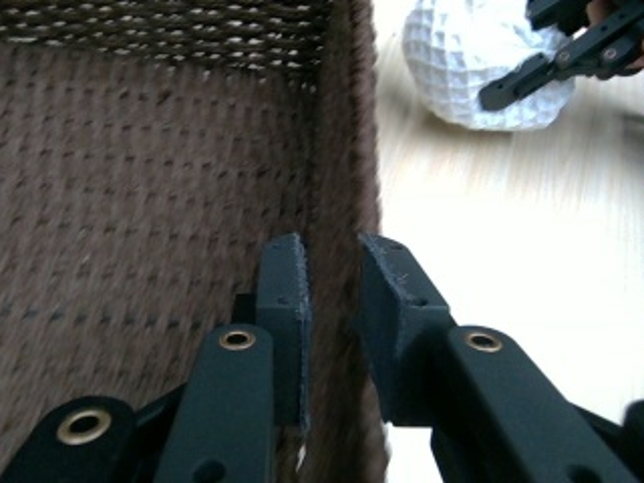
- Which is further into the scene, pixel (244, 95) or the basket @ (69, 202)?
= pixel (244, 95)
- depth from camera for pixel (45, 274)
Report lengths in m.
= 0.208
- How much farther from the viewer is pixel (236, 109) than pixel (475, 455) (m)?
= 0.213
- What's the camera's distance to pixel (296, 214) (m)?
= 0.245
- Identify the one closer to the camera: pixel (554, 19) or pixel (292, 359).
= pixel (292, 359)
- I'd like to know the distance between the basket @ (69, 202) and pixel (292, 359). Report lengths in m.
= 0.204
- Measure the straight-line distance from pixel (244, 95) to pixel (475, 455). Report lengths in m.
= 0.262
